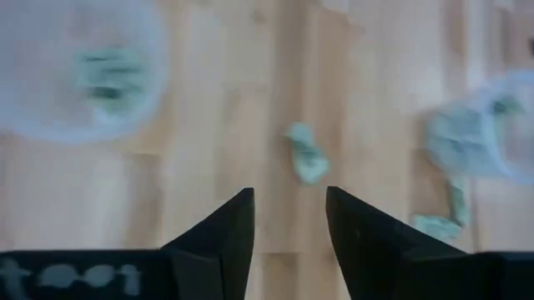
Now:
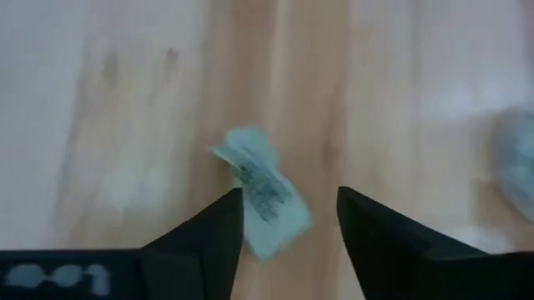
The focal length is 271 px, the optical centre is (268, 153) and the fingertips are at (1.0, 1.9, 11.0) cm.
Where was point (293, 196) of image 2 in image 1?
[322, 156]
